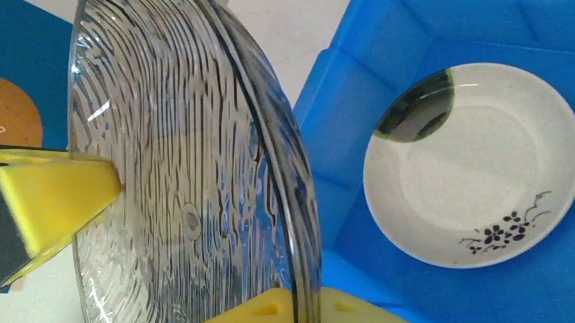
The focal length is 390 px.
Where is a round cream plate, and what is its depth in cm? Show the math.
Location: (466, 195)
Edge pixels: (393, 243), (560, 96)
Span in pixels = √((560 - 393)² + (243 - 96)²) = 222 px
True span ≈ 14.8 cm
Depth = focal length × true span / span in pixels = 390 × 14.8 / 222 = 26.0 cm
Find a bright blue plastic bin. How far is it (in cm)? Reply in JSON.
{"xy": [535, 317], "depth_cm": 24.1}
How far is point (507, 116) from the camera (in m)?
0.278
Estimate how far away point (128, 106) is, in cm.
15.0
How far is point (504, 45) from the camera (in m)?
0.297
